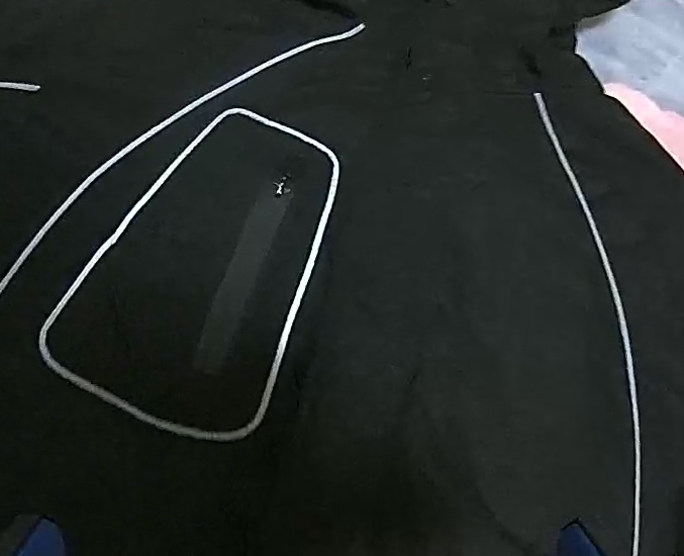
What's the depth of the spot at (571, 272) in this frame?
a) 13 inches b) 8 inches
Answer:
a
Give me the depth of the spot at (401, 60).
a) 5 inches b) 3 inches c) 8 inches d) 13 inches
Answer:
d
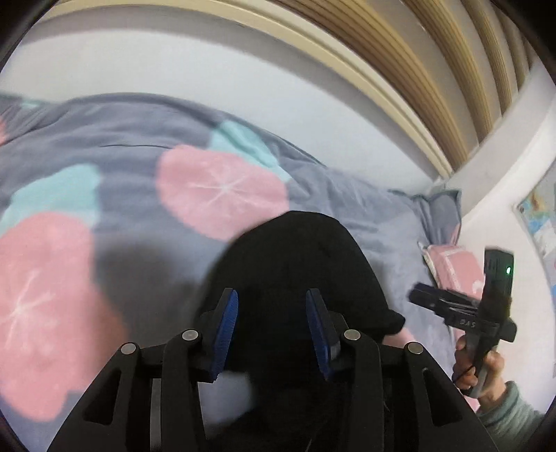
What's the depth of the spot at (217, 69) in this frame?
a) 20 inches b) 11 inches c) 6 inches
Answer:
b
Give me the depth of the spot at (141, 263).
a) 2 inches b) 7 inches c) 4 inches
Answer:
b
